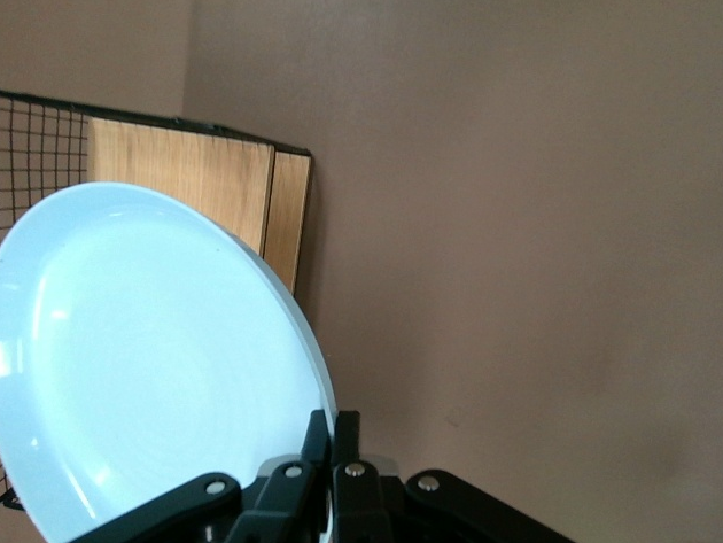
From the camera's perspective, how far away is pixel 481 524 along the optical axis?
9.3cm

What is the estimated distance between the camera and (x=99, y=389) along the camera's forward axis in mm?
206

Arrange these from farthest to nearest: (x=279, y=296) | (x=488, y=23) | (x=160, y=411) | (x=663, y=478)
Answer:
(x=663, y=478) > (x=488, y=23) > (x=160, y=411) > (x=279, y=296)

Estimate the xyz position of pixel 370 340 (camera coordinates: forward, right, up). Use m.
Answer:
(0.541, 0.011, -0.084)

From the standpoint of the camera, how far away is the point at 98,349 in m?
0.202

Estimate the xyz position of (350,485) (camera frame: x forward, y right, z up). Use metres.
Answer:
(0.110, -0.003, -0.053)

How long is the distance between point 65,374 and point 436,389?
1.381 feet

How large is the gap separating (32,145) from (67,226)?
46.0 centimetres

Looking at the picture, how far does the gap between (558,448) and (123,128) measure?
0.583 metres

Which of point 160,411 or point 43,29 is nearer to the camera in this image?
point 160,411

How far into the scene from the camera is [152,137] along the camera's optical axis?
353 millimetres

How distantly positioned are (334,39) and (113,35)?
24.8cm

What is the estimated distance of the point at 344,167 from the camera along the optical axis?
1.638 ft

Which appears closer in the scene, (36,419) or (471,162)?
(36,419)

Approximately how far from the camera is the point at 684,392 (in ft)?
1.693

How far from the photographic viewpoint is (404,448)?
1.863 ft

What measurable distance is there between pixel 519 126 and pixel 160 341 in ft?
1.396

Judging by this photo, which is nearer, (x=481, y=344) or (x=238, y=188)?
(x=238, y=188)

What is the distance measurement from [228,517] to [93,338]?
13.4 centimetres

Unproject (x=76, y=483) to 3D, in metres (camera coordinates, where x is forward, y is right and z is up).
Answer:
(0.209, -0.135, -0.101)

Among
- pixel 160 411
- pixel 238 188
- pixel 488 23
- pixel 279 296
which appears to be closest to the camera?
pixel 279 296

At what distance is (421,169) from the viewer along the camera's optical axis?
49.3 cm

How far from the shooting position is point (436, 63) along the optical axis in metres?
0.468
